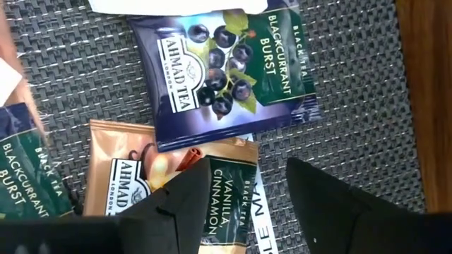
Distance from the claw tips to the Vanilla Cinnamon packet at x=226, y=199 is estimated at 19 millimetres.
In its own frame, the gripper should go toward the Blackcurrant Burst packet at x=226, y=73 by 12 millimetres to the left and 43 millimetres up.
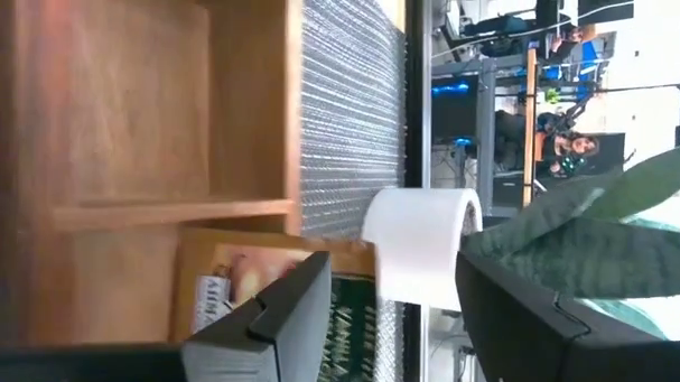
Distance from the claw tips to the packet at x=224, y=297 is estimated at 62 millimetres.
